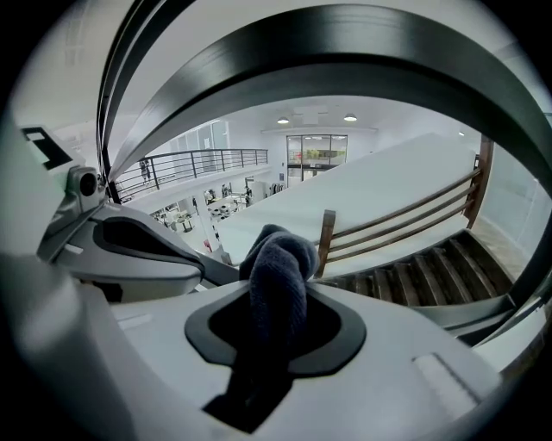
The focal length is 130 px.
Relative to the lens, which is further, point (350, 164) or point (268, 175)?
point (268, 175)

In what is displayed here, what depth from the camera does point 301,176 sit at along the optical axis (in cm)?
776.4

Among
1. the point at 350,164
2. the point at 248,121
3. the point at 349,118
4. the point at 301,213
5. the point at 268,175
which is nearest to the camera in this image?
the point at 350,164

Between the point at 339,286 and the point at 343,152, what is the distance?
23.358 ft

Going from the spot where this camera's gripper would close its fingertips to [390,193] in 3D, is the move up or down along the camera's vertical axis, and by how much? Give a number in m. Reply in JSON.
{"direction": "up", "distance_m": 0.328}

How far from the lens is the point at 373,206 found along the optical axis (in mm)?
1288

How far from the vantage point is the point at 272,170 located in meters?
7.989

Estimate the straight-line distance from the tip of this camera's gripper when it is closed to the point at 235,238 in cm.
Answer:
254.2

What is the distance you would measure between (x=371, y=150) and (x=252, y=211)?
708.5cm

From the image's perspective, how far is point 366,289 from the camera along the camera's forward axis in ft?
4.310

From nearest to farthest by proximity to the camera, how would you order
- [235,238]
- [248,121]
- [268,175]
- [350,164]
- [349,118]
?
[350,164], [235,238], [349,118], [248,121], [268,175]

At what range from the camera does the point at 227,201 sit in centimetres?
539.0

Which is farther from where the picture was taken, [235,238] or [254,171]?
[254,171]

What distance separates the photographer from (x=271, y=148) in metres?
7.403

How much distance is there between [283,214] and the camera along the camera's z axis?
1.813m

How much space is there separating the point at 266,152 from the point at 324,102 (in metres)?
4.289

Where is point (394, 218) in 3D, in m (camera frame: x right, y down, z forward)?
(1.354, -0.001, 1.230)

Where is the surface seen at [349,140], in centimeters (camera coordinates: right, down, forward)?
(374.5, -410.0, 578.7)

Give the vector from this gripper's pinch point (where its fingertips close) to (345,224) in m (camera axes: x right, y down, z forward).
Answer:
(0.829, 0.020, 1.396)

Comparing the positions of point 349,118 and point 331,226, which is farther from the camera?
point 349,118

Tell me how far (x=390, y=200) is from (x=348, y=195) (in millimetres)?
494

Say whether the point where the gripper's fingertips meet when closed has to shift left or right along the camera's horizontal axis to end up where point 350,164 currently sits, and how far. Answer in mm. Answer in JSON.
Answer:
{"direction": "right", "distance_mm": 778}

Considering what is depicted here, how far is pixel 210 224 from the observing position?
4333 mm

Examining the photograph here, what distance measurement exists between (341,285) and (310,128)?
7236 millimetres

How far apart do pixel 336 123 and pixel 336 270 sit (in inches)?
273.12

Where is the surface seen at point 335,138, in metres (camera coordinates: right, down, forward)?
(3.082, -4.391, 6.151)

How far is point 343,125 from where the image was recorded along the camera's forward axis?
5.336m
